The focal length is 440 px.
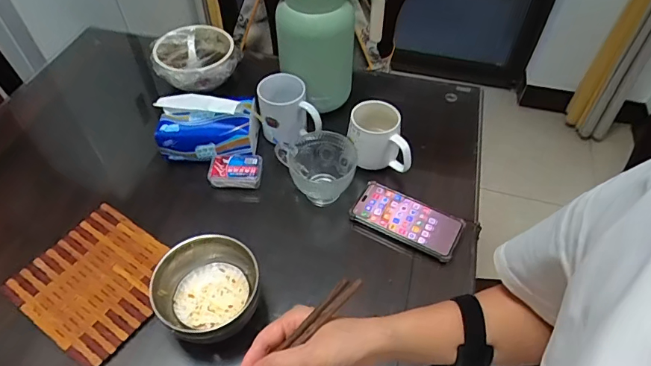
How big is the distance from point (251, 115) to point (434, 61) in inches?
69.02

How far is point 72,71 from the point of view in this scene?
1542 mm

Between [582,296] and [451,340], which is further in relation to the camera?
[451,340]

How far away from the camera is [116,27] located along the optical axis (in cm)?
171.7

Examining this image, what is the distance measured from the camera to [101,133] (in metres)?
1.724

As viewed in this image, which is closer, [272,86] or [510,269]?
[510,269]

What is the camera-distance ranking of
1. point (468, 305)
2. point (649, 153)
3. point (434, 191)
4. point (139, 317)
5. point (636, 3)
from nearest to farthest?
point (468, 305) < point (139, 317) < point (649, 153) < point (434, 191) < point (636, 3)

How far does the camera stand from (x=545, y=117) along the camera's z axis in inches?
79.14

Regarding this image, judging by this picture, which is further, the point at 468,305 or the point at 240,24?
the point at 240,24

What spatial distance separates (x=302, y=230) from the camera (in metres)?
0.720

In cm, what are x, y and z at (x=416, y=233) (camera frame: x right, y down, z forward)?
(13.9, 7.7, 66.8)

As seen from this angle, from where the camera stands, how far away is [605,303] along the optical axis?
0.814 ft

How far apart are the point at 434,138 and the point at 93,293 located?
81.6 centimetres

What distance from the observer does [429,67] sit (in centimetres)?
237.5

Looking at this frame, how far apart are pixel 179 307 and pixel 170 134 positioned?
1.011ft

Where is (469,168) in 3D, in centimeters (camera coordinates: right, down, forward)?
(41.1, -4.3, 125.2)

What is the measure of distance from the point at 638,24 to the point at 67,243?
75.73 inches

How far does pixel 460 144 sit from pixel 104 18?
1.441 metres

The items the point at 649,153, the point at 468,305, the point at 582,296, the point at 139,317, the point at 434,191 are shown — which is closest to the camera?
the point at 582,296

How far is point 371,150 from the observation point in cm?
74.4

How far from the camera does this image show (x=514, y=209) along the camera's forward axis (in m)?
1.805

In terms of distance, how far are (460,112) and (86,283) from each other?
808mm

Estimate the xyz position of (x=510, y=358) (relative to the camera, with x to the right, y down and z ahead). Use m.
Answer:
(0.180, 0.171, 0.426)
